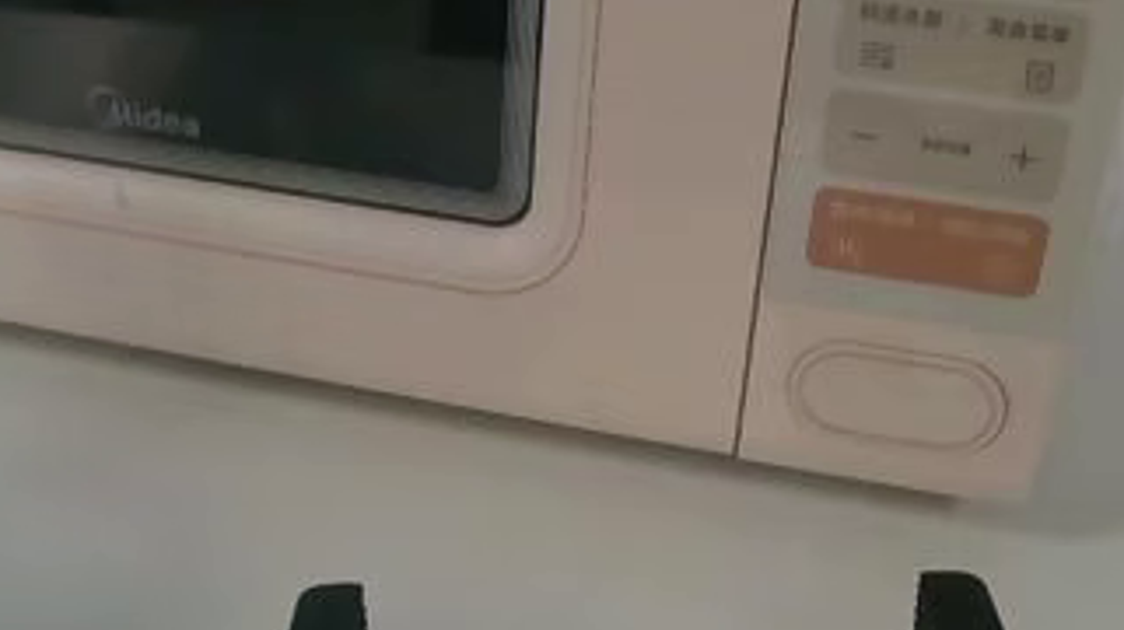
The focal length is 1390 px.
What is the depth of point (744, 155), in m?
0.354
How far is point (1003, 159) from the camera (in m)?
0.339
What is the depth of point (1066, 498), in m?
0.402
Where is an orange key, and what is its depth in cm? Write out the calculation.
Location: (933, 250)
Edge pixels: (809, 225), (1041, 259)
Span in pixels = √((1041 − 809)² + (259 − 225)²) = 234 px
Real span ≈ 5.8 cm
Depth = focal length × real span / span in pixels = 1390 × 5.8 / 234 = 34.5 cm
